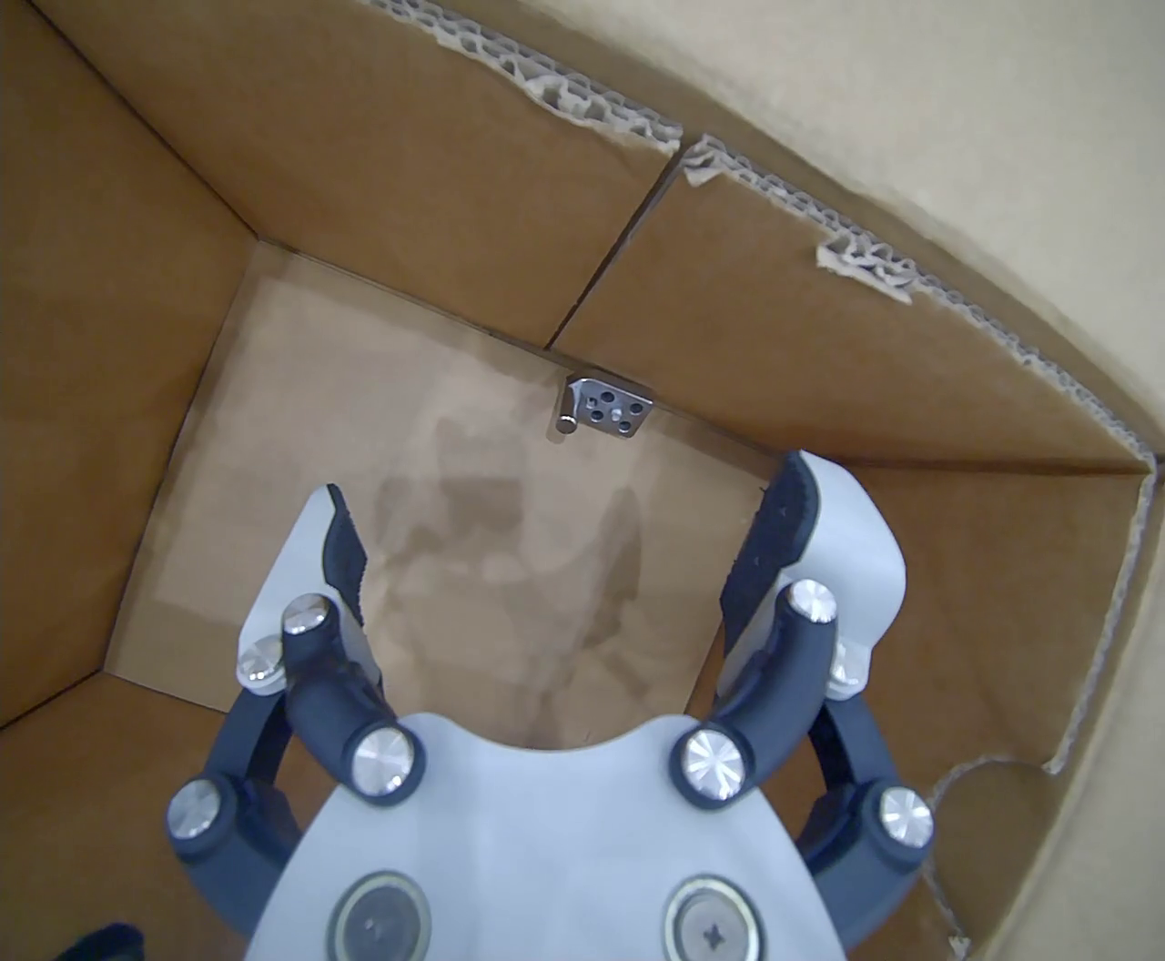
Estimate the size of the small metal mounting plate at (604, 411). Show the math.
Physical span ≈ 4.5 cm
Opposite edges: (559, 403), (651, 409)
Apparent span = sqrt((651 - 559)^2 + (409 - 403)^2) = 92 px
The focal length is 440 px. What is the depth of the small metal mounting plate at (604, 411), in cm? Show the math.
Distance = focal length * physical span / apparent span = 440 * 4.5 / 92 = 21.5 cm
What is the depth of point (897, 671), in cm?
14.9
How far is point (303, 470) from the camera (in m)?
0.202
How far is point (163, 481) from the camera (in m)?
0.185
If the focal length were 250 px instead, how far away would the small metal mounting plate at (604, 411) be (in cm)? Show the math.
Distance = focal length * physical span / apparent span = 250 * 4.5 / 92 = 12.2 cm
